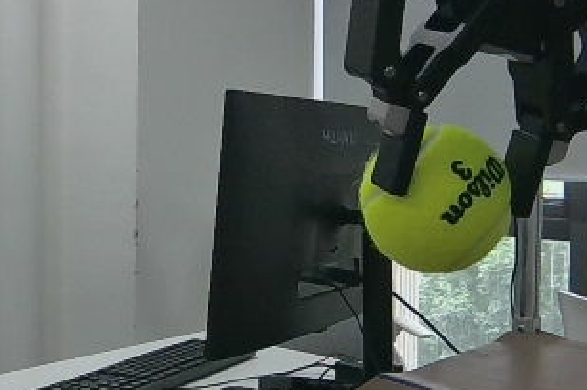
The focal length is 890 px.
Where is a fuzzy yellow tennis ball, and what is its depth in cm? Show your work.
Pixel: (452, 216)
Opposite edges: (371, 237), (503, 167)
Span in the image = √((503 − 371)² + (237 − 167)²) = 149 px
Physical span ≈ 6.8 cm
Depth = focal length × physical span ÷ span in the image = 890 × 6.8 ÷ 149 = 40.6 cm
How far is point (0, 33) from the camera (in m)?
2.505
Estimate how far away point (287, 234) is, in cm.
113.2
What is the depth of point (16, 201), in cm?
252.1
